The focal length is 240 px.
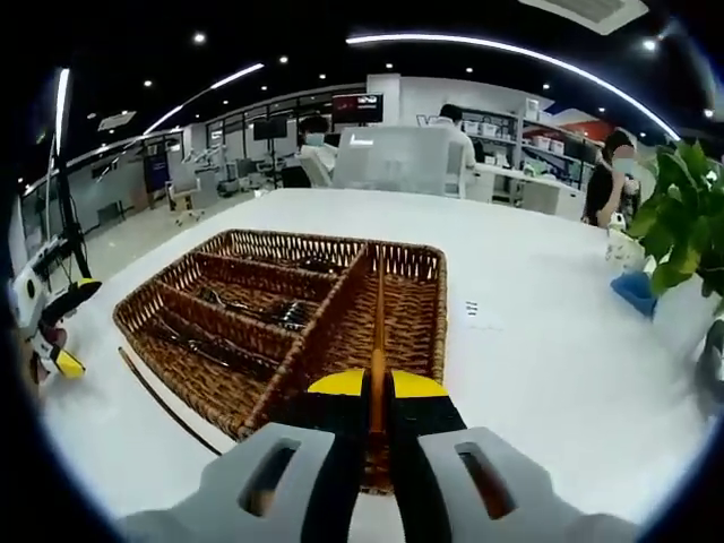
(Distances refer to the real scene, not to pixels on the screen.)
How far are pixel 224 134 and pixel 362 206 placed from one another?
20.905 feet

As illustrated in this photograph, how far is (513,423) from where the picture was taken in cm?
13.5

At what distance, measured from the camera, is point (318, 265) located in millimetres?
315

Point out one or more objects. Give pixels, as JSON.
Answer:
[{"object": "tray", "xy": [181, 390]}]

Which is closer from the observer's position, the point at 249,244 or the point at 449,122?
the point at 249,244

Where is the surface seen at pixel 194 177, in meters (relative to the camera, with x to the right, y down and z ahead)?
(-3.285, -1.553, 3.197)

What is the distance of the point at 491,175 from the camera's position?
228.7 cm

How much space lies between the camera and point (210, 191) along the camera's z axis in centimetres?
365.6

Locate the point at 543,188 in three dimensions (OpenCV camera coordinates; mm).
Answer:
(2020, -891, 2242)

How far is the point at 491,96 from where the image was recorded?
3.795m

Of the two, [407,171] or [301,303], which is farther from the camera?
[407,171]

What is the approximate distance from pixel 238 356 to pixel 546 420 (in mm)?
285

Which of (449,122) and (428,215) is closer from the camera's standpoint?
(428,215)

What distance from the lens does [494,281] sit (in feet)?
1.038

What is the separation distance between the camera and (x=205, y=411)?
95mm

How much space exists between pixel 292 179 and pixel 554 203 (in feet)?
13.356

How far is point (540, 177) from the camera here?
239.5 cm

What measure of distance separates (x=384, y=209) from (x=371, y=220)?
0.086m
